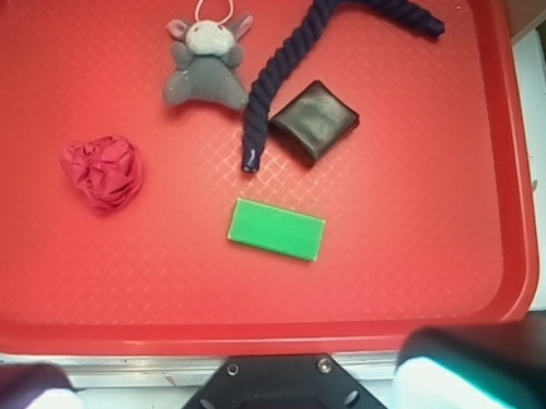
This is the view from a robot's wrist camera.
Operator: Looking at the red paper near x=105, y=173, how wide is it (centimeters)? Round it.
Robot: I'd estimate 5 centimeters.
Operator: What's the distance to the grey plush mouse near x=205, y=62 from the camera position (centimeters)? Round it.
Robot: It's 26 centimeters away.
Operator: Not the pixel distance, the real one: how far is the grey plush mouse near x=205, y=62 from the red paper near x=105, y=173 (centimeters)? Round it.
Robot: They're about 10 centimeters apart.
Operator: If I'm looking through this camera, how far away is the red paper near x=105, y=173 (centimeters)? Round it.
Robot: It's roughly 26 centimeters from the lens.
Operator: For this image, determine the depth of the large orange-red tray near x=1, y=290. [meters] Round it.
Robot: That's 0.28 meters.
